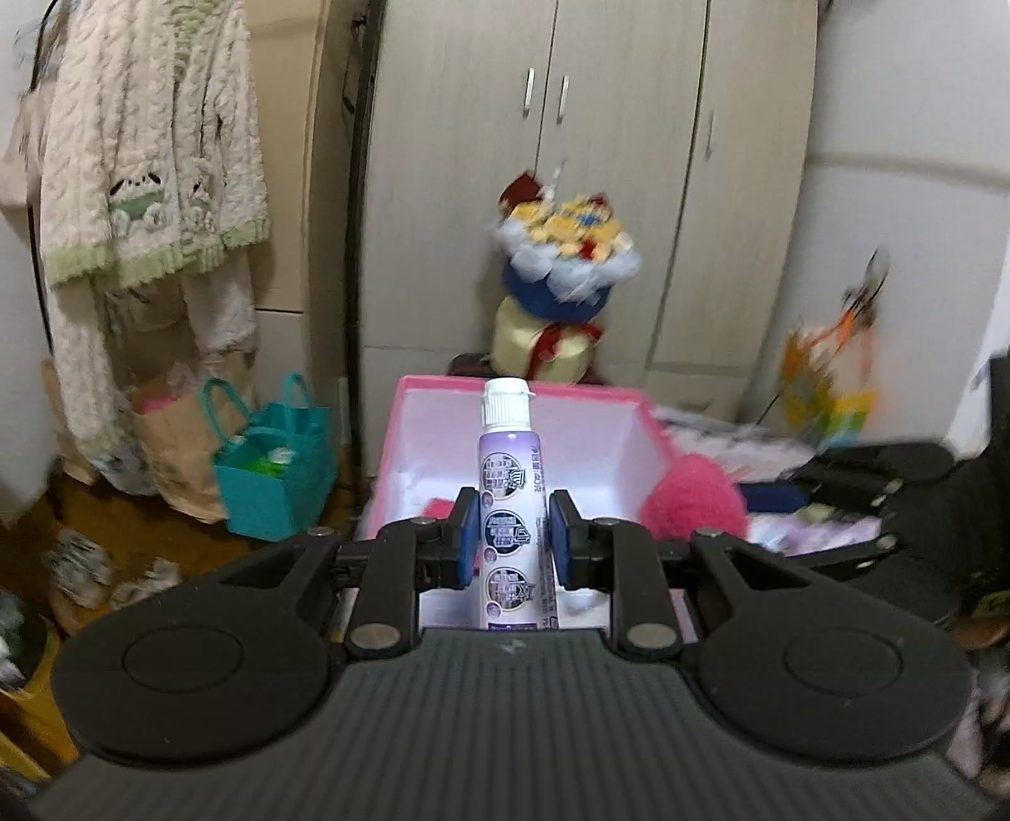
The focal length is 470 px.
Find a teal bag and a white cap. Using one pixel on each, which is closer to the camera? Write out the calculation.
Teal bag: pixel (271, 508), depth ≈ 86.4 cm
White cap: pixel (506, 397), depth ≈ 16.2 cm
Depths: 16.2 < 86.4
Answer: white cap
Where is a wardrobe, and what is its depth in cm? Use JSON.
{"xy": [671, 107], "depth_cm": 88.4}
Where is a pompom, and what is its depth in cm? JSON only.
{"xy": [695, 494], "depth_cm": 20.5}
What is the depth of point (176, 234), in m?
0.676
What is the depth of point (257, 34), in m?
0.757
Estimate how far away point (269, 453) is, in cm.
98.3
